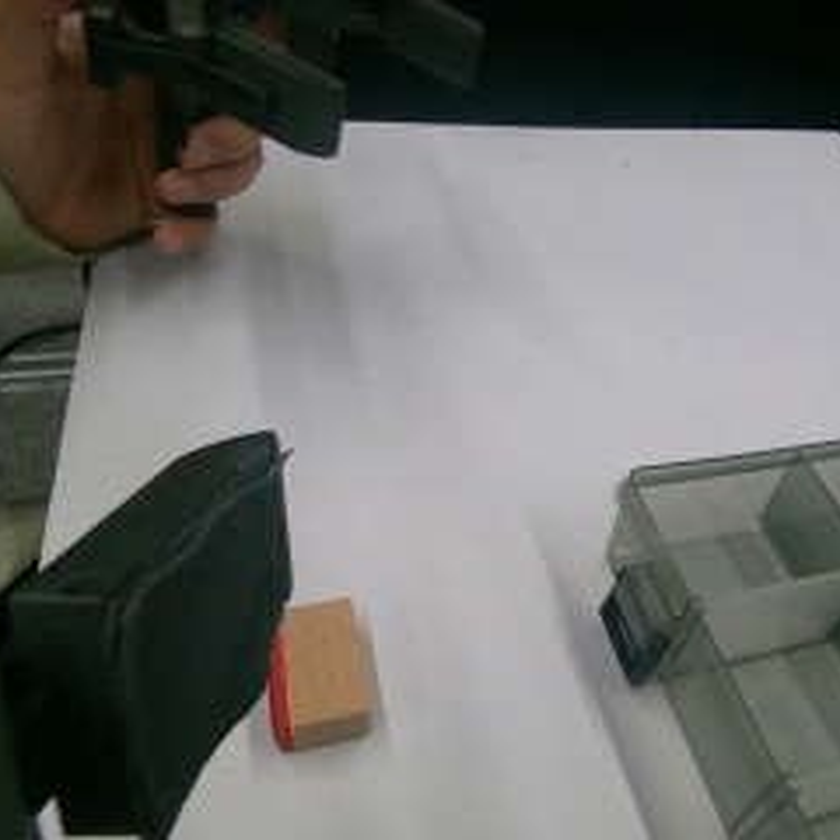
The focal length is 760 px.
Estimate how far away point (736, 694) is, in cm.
18.6
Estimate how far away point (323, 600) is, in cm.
23.3
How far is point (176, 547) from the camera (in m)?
0.066
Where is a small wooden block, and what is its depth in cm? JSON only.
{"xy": [316, 677], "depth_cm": 20.1}
